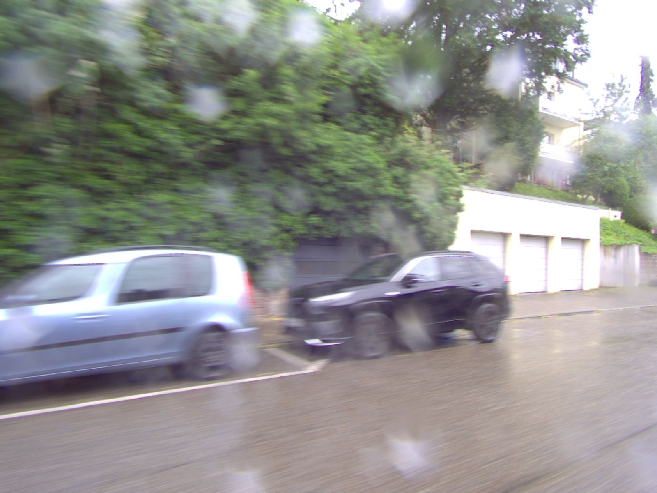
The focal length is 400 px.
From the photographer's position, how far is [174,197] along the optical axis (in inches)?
347

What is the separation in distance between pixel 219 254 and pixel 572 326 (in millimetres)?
8358

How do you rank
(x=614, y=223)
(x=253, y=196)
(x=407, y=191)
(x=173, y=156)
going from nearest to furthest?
(x=173, y=156), (x=253, y=196), (x=407, y=191), (x=614, y=223)

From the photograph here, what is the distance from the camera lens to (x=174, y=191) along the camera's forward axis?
8828mm

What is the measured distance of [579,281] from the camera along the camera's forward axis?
19.3 meters

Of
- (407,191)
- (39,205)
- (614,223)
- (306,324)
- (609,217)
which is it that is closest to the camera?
(306,324)

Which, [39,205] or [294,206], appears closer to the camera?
[39,205]

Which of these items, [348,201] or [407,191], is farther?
[407,191]

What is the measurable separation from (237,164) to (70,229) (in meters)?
3.68

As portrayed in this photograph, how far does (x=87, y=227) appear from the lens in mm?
7767

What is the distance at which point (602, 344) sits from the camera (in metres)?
7.60

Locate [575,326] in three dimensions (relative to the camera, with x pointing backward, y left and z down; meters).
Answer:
(-9.61, -5.73, 1.79)

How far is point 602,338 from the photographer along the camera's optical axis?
26.5ft

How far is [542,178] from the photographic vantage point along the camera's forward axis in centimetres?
3448

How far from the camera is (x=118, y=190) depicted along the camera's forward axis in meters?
8.02

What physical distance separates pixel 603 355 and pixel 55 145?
1009 centimetres

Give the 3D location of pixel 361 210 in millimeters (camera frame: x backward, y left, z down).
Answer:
(-10996, -882, -950)

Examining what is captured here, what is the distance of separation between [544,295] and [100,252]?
608 inches

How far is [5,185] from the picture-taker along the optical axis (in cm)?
696

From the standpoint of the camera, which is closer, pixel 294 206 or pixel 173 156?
pixel 173 156

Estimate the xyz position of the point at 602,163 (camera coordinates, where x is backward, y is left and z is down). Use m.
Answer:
(-25.68, -16.88, -4.93)

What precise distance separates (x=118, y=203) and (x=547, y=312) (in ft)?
38.3

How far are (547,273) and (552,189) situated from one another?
1586 centimetres
